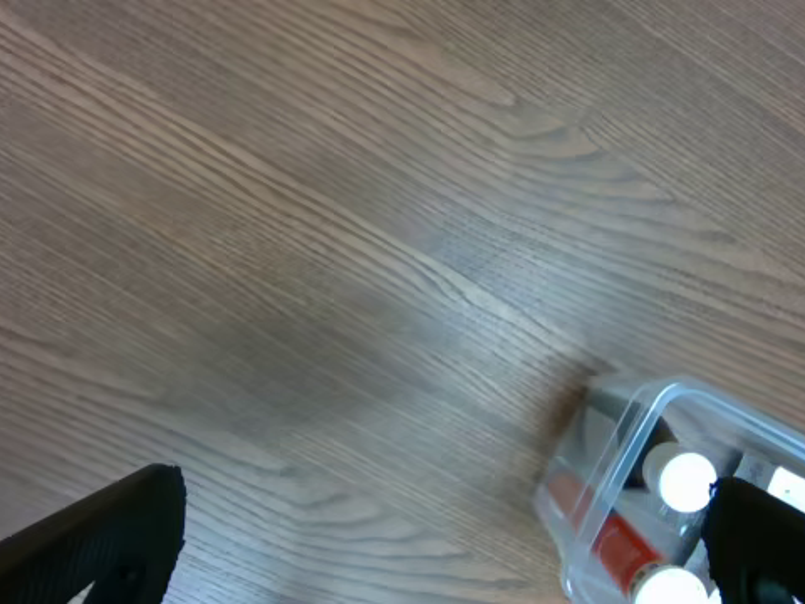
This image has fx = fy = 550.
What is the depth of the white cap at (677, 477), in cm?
26.1
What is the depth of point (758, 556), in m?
0.080
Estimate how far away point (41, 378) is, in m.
0.329
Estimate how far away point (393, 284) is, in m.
0.355
